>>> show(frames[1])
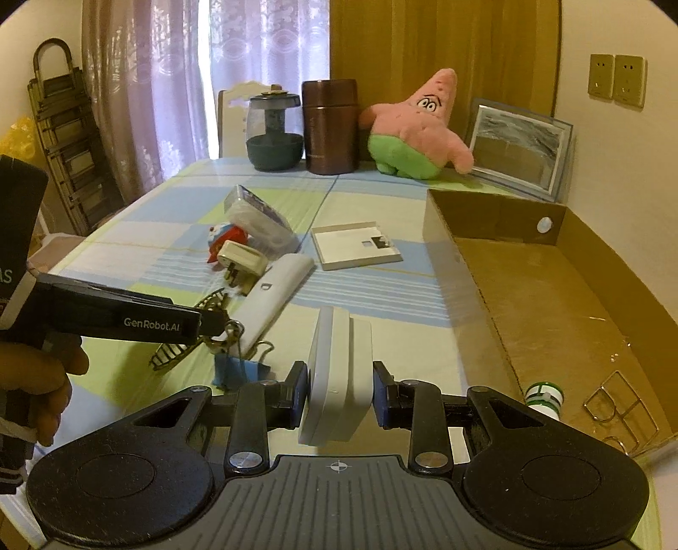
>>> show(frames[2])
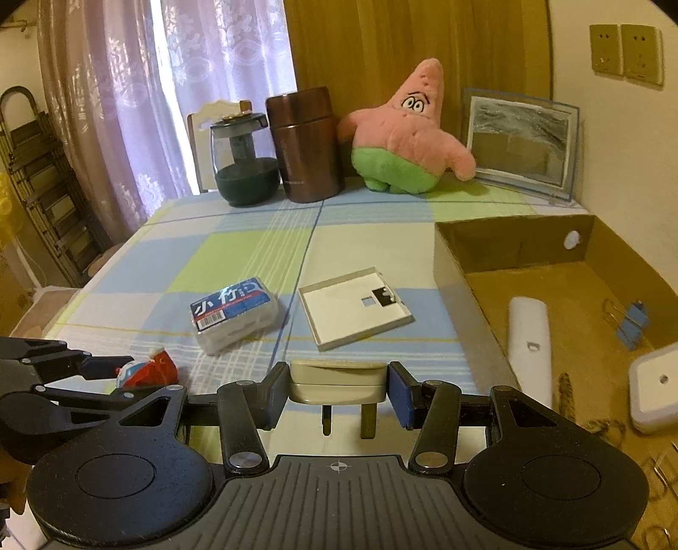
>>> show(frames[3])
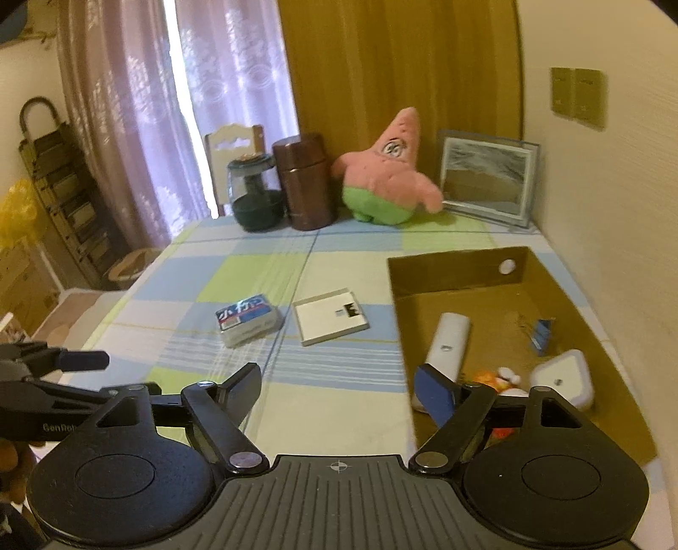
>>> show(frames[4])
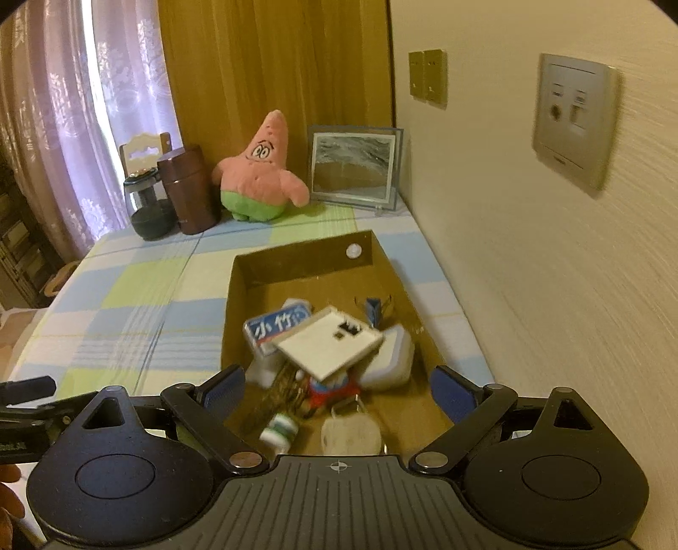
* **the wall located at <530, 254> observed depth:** 24.4 cm.
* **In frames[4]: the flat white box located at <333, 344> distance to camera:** 32.9 cm.
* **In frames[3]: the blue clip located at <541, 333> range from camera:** 30.7 cm.
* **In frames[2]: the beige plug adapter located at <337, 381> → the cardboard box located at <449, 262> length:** 16.0 cm.
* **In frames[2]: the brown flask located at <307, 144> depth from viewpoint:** 46.5 cm.
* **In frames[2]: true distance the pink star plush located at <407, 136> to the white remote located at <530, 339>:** 33.8 cm.
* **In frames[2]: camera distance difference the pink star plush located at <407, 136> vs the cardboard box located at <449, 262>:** 17.5 cm.
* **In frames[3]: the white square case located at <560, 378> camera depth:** 23.7 cm.
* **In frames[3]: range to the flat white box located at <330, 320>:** 42.4 cm.
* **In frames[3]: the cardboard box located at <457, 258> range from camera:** 40.4 cm.
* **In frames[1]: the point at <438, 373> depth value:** 22.4 cm.
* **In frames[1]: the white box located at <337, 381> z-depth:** 11.5 cm.
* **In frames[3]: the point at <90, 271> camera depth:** 164.8 cm.
